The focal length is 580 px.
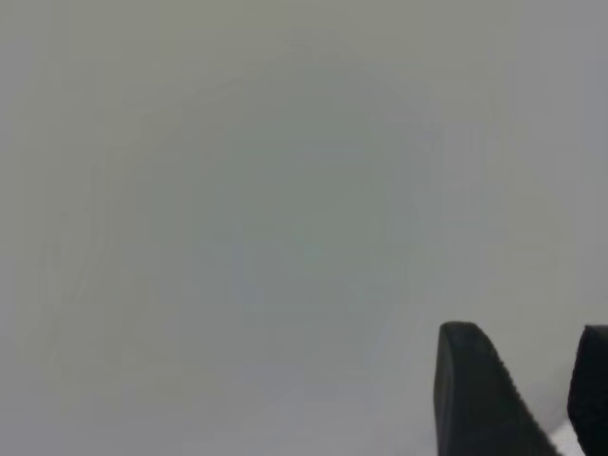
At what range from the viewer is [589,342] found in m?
0.12

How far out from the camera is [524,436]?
81 mm

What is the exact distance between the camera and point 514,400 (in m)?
0.09

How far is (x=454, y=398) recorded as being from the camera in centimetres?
9.2

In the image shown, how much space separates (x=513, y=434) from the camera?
81 millimetres
